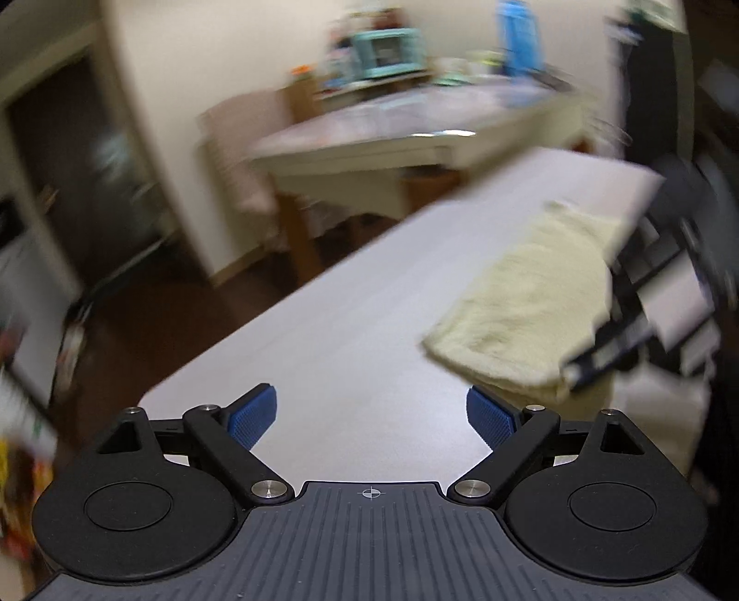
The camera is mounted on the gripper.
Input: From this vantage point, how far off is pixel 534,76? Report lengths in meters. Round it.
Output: 0.83
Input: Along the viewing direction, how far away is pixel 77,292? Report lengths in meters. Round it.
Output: 2.21
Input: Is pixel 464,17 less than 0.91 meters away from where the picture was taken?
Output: no
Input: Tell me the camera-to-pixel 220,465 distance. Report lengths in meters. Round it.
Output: 0.07
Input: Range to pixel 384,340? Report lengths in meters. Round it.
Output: 0.28
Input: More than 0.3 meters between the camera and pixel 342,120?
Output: yes
